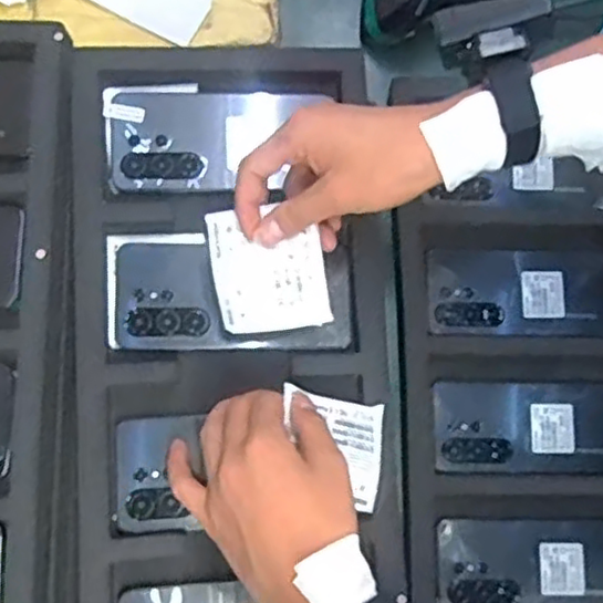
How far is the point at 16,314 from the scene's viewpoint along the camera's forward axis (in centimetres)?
53.7

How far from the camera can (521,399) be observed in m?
0.66

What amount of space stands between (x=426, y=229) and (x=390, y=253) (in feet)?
0.13

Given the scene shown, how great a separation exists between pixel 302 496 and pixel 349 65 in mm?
327

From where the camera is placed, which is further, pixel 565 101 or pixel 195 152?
pixel 195 152

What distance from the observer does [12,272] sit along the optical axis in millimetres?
544

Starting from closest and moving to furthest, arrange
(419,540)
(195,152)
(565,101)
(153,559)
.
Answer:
1. (565,101)
2. (153,559)
3. (195,152)
4. (419,540)

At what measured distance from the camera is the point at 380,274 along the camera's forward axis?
0.66m

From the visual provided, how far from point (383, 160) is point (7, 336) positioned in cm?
29.2

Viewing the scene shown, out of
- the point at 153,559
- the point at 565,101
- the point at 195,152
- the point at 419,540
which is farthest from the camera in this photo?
the point at 419,540

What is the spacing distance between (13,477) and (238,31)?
44.1 cm

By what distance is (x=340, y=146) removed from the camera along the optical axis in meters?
0.45

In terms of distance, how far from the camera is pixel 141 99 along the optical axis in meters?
0.57

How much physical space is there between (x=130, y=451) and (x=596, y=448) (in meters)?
0.39

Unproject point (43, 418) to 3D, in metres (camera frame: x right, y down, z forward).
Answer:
(-0.180, 0.082, 0.527)

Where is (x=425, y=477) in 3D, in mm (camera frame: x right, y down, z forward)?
(104, 148, 640)

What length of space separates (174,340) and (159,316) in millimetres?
20

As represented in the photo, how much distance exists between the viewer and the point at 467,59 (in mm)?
466

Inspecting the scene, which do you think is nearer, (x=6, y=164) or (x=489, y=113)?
(x=489, y=113)

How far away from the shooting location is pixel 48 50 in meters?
0.56

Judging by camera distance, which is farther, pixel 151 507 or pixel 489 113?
pixel 151 507

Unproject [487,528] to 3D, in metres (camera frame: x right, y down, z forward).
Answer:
(0.156, 0.190, 0.640)

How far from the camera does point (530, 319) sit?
66.3 centimetres
